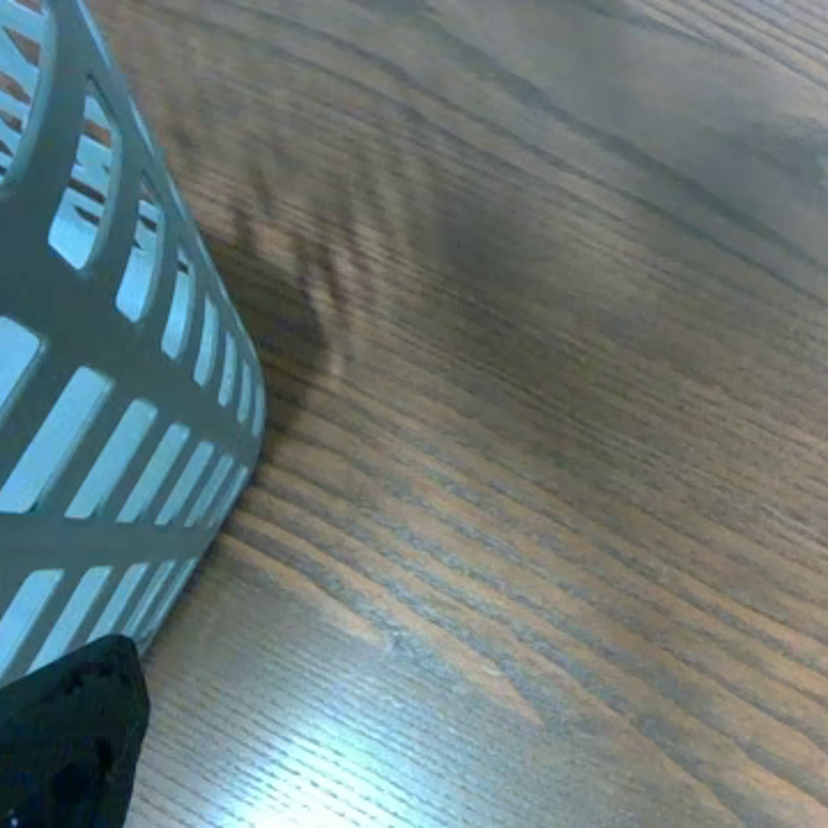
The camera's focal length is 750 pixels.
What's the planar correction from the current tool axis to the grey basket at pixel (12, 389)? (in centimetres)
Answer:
6.4 centimeters left and 3.2 centimeters up to line up with the grey basket at pixel (12, 389).
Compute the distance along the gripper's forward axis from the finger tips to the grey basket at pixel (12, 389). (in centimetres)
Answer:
About 1.9 centimeters along the axis.
